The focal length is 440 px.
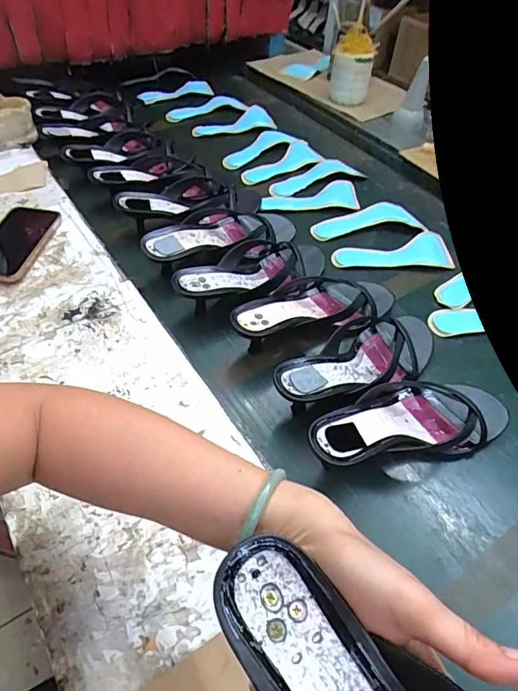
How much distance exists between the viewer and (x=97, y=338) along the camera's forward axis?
54.4cm

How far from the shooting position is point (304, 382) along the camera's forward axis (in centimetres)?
47.8

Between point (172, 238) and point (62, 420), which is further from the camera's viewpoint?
point (172, 238)

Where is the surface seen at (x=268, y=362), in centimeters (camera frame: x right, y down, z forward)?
(1.2, 2.2, 57.2)

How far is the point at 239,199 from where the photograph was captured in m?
0.81

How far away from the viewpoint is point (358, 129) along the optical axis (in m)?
1.03

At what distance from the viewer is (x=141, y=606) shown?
0.36 meters

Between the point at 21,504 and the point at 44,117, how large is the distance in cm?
81.5

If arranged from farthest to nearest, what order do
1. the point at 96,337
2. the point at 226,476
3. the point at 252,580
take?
the point at 96,337 > the point at 226,476 > the point at 252,580

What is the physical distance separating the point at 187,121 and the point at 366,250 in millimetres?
633

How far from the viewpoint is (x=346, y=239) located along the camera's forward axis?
765 millimetres

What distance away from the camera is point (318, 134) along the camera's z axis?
112.6cm

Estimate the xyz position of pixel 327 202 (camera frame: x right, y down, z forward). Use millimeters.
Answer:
(130, -273, 842)

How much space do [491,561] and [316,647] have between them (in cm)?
29.3

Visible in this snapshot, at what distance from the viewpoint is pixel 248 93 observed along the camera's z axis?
3.858 feet

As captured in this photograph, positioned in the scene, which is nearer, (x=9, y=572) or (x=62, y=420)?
(x=62, y=420)

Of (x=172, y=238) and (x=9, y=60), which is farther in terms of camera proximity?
(x=9, y=60)

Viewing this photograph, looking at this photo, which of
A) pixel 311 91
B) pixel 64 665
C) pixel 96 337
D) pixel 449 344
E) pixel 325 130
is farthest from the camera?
pixel 311 91

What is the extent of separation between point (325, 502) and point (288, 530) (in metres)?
0.03

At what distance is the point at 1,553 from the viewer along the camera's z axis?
3.452ft

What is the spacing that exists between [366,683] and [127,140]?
3.131 ft

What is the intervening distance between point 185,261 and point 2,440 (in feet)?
1.38

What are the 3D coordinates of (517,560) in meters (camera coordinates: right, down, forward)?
(0.251, 0.209, 0.425)
